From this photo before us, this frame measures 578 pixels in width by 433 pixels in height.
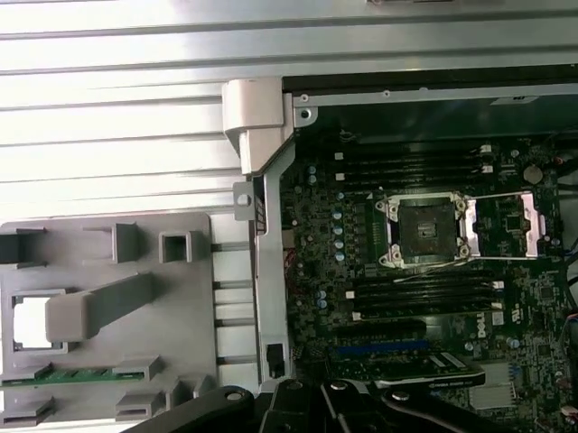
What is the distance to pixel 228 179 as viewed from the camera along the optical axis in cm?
38.2

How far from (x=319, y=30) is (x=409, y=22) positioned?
0.101m

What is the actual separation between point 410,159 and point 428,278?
0.401 feet

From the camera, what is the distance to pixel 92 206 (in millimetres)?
378

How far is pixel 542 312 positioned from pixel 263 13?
0.430 m

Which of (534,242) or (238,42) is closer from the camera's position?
(534,242)

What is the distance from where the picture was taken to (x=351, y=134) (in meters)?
0.332

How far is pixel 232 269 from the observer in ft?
1.243

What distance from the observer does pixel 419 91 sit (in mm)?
216

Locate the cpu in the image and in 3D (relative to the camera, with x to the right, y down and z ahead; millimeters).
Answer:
(31, 322), at (-254, 102, 351)

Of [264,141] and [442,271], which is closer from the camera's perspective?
[264,141]

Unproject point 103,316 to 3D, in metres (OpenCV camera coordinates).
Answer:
(-0.134, 0.070, 0.260)

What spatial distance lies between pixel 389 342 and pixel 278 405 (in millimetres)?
293

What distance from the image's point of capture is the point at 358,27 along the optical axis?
0.391m

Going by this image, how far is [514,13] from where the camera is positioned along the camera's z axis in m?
0.397

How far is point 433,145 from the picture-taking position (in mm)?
365

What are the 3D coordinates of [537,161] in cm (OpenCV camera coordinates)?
(26.2, -6.1, 37.0)

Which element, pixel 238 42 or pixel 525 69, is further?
pixel 238 42
